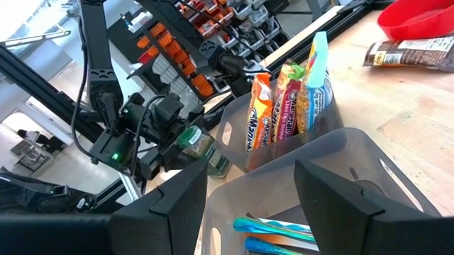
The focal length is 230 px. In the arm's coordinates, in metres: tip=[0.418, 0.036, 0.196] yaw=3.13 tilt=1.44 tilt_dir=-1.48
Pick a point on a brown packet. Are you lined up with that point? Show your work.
Brown packet: pixel (428, 53)
Spot straight below the gripper: below the picture
Error right in the picture ≈ 0.221 m
Error up in the picture ≈ 0.254 m
Picture right, in the arm's axes = (cos(yaw), sin(yaw)) = (cos(3.13), sin(3.13)) = (-1.000, 0.012)
Picture up, in the arm's axes = (-sin(yaw), cos(yaw)) = (-0.012, -1.000)
Move = error right × picture right + error up × picture up = 0.221 × (-1.000, 0.012) + 0.254 × (-0.012, -1.000) = (-0.224, -0.251) m
Target = tip + move = (0.418, 0.036) + (-0.224, -0.251) = (0.194, -0.215) m
Length of the move = √((-0.224)² + (-0.251)²) = 0.336 m
Lined up (within 0.02 m)? 0.336 ≥ 0.02, so no
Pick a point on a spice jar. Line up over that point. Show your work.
Spice jar: pixel (196, 142)
Spot straight below the gripper: below the picture
Error right in the picture ≈ -0.151 m
Error up in the picture ≈ 0.259 m
Picture right, in the arm's axes = (cos(yaw), sin(yaw)) = (cos(3.13), sin(3.13)) = (-1.000, 0.012)
Picture up, in the arm's axes = (-sin(yaw), cos(yaw)) = (-0.012, -1.000)
Move = error right × picture right + error up × picture up = -0.151 × (-1.000, 0.012) + 0.259 × (-0.012, -1.000) = (0.148, -0.261) m
Target = tip + move = (0.418, 0.036) + (0.148, -0.261) = (0.566, -0.225) m
Length of the move = √(0.148² + (-0.261)²) = 0.300 m
Lined up to begin with (within 0.02 m)? 0.300 ≥ 0.02, so no
